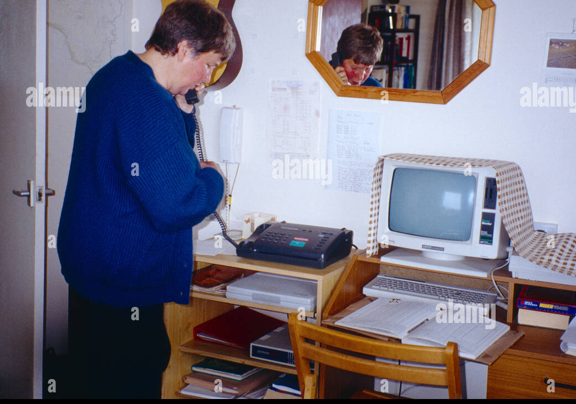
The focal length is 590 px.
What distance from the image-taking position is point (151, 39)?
1.68 m

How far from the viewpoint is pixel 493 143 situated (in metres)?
2.22

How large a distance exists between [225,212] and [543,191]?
4.35 ft

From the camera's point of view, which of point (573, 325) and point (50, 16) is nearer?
point (573, 325)

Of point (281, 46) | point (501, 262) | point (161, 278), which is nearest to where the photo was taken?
point (161, 278)

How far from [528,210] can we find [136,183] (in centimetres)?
137

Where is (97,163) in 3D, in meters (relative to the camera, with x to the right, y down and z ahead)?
(-0.49, -0.10, 1.54)

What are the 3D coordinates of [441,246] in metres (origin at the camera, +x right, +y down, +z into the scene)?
(0.53, 0.15, 2.04)

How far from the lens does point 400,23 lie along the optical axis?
7.51 ft

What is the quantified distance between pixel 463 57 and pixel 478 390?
1.31 m

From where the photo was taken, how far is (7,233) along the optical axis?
239 cm

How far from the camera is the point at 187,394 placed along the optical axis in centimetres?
222

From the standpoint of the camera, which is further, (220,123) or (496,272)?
(220,123)

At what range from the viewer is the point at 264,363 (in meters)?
2.12

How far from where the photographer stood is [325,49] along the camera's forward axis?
244 cm

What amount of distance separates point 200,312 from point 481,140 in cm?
127

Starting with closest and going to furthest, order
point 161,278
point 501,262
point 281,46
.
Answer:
point 161,278, point 501,262, point 281,46

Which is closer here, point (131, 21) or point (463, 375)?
point (463, 375)

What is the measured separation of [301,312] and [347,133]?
2.62 feet

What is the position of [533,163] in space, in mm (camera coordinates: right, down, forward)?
(907, -142, 2163)

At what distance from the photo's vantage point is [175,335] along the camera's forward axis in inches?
87.1

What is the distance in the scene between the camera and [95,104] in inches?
61.5

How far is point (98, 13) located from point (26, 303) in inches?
52.2
